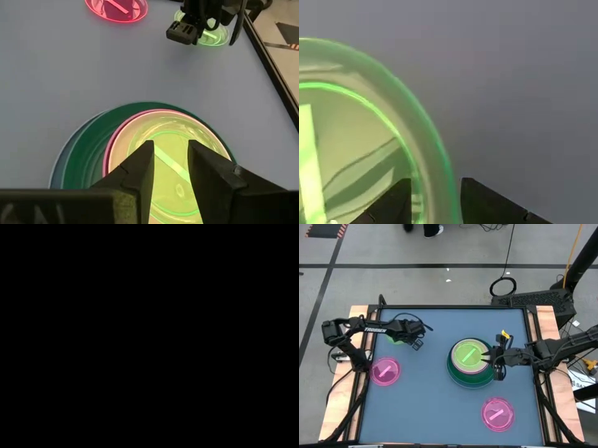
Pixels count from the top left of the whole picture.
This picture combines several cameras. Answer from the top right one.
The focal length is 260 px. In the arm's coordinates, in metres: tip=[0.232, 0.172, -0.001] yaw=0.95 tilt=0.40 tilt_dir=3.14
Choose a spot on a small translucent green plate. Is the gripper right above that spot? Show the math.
Small translucent green plate: at (311, 153)
Going straight down, the gripper lands at: (435, 192)
Error right in the picture ≈ -0.060 m
Error up in the picture ≈ 0.016 m
Picture right, in the arm's axes = (cos(yaw), sin(yaw)) = (cos(0.95), sin(0.95)) = (0.582, 0.813)
Picture up, in the arm's axes = (-sin(yaw), cos(yaw)) = (-0.813, 0.582)
Move = error right × picture right + error up × picture up = -0.060 × (0.582, 0.813) + 0.016 × (-0.813, 0.582) = (-0.048, -0.039) m
Target = tip + move = (0.232, 0.172) + (-0.048, -0.039) = (0.184, 0.133) m
Distance to move = √((-0.048)² + (-0.039)²) = 0.062 m
Lined up (within 0.02 m)? 0.062 ≥ 0.02, so no
